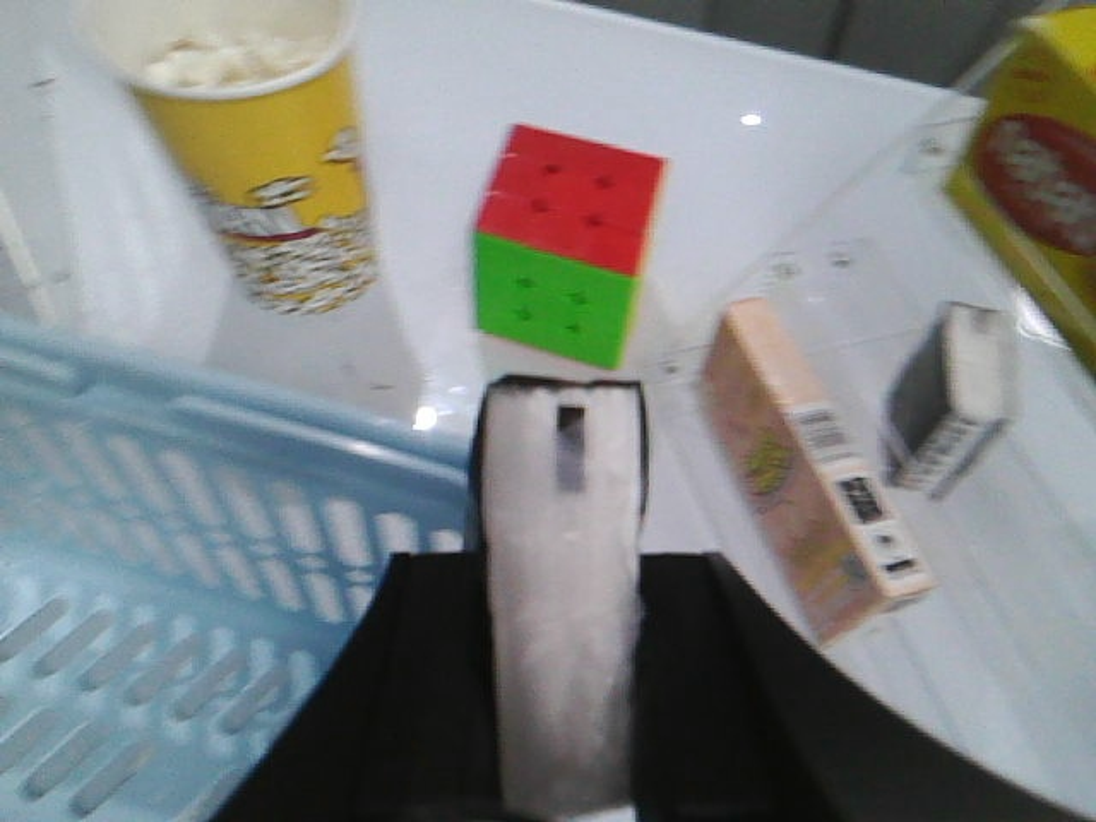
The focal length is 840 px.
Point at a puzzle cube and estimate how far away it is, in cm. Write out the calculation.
Position in the image: (569, 206)
Edges: (535, 345), (587, 140)
Apparent size = √((587 - 535)² + (345 - 140)²) = 211 px
Real size ≈ 11.6 cm
Depth = focal length · real size / apparent size = 840 · 11.6 / 211 = 46.2 cm
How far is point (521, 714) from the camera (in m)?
0.09
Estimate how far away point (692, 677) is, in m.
0.09
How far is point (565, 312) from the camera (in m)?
0.46
